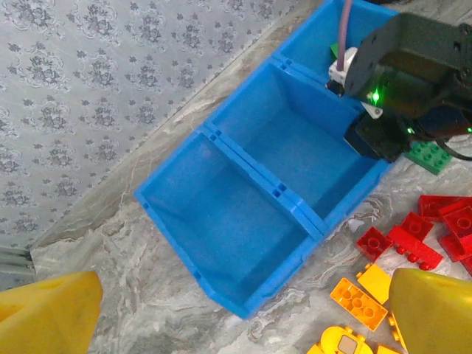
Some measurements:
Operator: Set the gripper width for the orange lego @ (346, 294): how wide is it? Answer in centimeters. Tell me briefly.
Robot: About 3.1 cm.
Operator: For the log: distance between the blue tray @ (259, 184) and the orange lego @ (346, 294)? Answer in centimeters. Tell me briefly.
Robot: approx 18.5 cm
